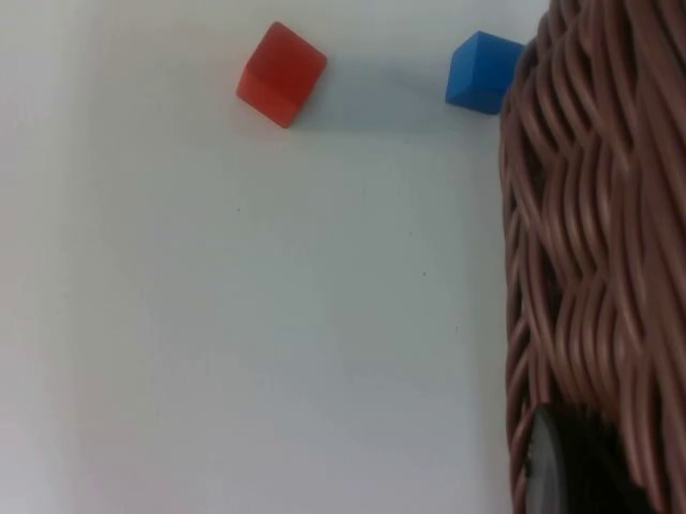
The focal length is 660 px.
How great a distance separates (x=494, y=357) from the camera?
1.114 ft

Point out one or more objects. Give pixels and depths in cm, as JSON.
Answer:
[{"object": "small red cube", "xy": [281, 73], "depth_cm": 29.2}, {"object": "small blue cube", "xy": [485, 71], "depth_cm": 32.7}]

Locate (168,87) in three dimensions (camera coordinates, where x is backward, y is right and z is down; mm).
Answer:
(-304, -82, -84)

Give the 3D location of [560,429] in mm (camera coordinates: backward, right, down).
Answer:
(-128, 41, 31)

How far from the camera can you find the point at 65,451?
0.880 ft

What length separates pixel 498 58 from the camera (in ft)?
1.081

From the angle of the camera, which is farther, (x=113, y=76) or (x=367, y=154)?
(x=367, y=154)

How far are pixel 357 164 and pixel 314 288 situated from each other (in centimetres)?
6.8

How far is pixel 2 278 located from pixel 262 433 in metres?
0.126

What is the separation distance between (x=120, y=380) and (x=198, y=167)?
0.101 m

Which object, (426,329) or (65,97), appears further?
(426,329)

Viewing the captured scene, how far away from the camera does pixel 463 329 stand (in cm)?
33.6

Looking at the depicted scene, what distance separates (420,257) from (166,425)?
0.476 feet

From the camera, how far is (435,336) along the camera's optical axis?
0.330m

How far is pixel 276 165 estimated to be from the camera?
31.6 centimetres

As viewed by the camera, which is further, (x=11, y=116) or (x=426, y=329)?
(x=426, y=329)

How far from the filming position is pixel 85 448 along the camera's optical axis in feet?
0.888

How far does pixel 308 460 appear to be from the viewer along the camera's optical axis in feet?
0.984
